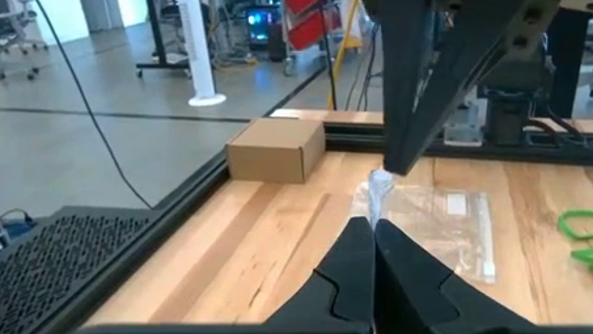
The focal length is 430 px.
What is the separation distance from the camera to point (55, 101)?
3.833m

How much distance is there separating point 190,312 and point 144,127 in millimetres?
2878

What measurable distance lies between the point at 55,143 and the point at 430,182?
297.4cm

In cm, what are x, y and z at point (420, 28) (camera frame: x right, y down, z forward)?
(4.5, -5.0, 14.8)

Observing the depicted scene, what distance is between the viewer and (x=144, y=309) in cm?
37.4

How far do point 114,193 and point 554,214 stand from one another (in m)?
2.121

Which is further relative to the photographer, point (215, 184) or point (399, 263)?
point (215, 184)

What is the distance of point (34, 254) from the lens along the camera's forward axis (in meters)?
0.730

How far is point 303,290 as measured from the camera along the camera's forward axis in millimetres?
68

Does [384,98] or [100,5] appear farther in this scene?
[100,5]

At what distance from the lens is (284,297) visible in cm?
36.9

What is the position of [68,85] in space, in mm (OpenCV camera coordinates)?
(-2223, -797, 4334)

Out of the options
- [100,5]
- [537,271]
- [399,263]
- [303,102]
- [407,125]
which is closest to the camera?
[399,263]

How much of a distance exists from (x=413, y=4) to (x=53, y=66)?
19.451 feet

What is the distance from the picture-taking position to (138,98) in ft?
12.245

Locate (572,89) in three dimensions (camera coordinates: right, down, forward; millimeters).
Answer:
(588, -165, 850)

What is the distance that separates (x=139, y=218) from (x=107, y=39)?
5338mm

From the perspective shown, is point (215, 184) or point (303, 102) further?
point (303, 102)

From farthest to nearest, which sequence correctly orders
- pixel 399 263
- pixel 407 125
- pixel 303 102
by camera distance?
pixel 303 102 > pixel 407 125 > pixel 399 263

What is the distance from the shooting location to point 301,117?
761mm

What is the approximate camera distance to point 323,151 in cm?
62.2

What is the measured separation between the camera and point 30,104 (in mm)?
3852

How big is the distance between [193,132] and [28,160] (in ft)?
3.175
